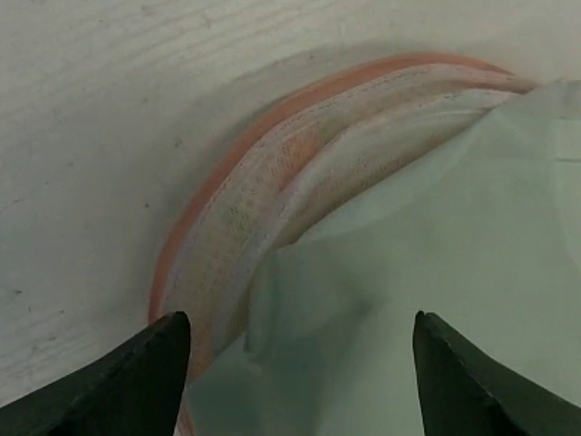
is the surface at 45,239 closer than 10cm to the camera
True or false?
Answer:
false
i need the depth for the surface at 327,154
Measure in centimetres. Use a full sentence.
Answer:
The camera's distance to the surface at 327,154 comes out to 16.2cm.
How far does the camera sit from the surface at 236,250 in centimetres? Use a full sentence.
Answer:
From the viewpoint of this photo, the surface at 236,250 is 17.0cm away.
